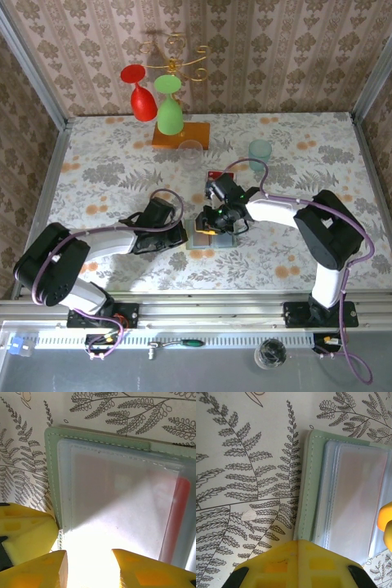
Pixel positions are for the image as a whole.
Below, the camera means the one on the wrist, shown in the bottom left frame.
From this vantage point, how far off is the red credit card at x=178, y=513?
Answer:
Depth: 8.4 cm.
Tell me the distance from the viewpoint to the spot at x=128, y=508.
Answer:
Approximately 9.8 cm.
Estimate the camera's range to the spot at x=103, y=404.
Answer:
Close to 9.2 cm.
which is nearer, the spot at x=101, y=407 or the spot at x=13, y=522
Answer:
Should be the spot at x=101, y=407.
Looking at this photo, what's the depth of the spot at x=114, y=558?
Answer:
Maybe 8.3 cm.
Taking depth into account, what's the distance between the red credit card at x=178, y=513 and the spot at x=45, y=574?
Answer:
That's roughly 5.5 cm.
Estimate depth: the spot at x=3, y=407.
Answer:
Its depth is about 13.5 cm.
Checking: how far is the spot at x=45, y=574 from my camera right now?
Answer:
6.9 cm.
